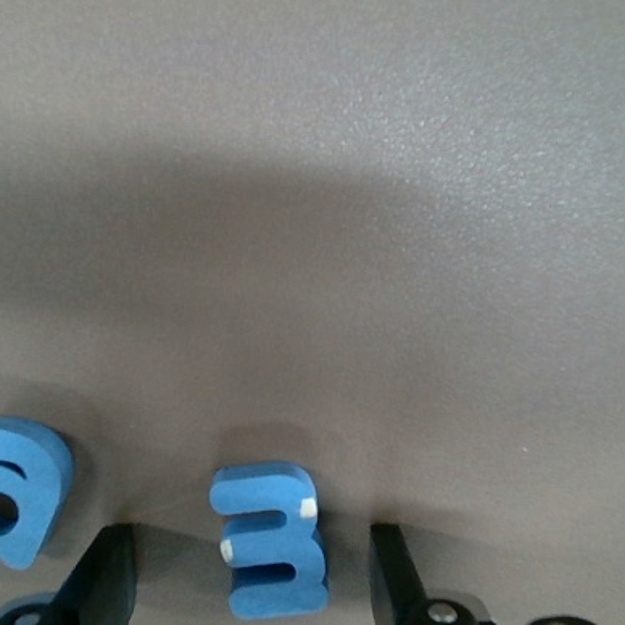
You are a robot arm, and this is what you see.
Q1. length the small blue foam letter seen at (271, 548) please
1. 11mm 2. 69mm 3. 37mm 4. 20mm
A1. 3

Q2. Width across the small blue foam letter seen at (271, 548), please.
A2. 23mm.

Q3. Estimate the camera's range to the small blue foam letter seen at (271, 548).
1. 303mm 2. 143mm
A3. 2

